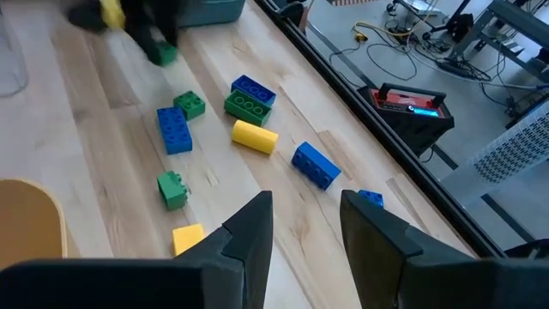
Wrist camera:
**Suppose the long blue brick @ (244,84) is slid to the right in the camera's view while the gripper stays still. Relative to the gripper, is the long blue brick @ (244,84) moving away from it or toward it?**
toward it

**If I draw an arrow from the gripper to the long blue brick @ (244,84), does it point right or left?**
left

